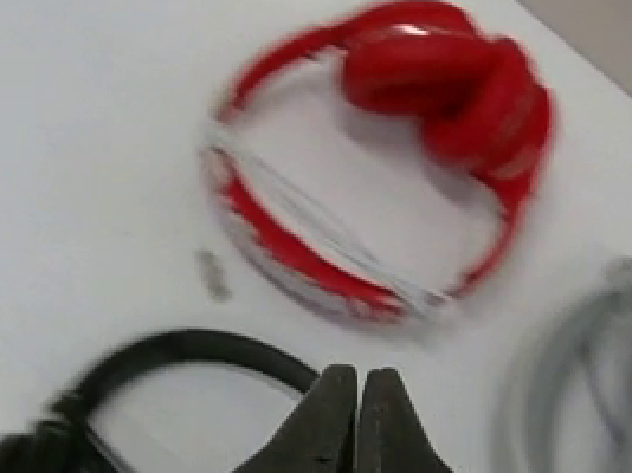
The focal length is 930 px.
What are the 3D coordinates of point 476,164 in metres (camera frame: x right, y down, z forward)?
(0.093, -0.041, 0.532)

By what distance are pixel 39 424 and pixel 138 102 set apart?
0.674 ft

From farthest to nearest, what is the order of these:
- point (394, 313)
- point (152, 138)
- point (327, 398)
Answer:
1. point (152, 138)
2. point (394, 313)
3. point (327, 398)

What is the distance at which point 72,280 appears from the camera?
0.486 metres

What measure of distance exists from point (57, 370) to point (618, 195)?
362 mm

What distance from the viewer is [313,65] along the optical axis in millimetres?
584

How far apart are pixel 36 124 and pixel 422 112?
0.718ft

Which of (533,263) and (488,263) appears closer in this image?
(488,263)

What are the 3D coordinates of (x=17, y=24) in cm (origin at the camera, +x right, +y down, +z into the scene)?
(-16.9, -12.0, 54.8)

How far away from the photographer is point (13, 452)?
0.381 metres

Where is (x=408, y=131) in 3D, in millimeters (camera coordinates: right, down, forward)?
(58, -65, 578)

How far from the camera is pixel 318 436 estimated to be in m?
0.109

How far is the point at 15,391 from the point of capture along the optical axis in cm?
45.4

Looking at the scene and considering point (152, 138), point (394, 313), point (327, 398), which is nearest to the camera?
point (327, 398)

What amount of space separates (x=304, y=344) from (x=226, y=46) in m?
0.196

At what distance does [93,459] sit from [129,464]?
5.2 cm

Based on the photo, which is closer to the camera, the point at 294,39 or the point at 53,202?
the point at 53,202

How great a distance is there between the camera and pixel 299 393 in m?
0.484

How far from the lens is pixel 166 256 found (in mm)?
504

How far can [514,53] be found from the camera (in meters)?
0.524

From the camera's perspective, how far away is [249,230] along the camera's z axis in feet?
1.624

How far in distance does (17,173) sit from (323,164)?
0.552ft
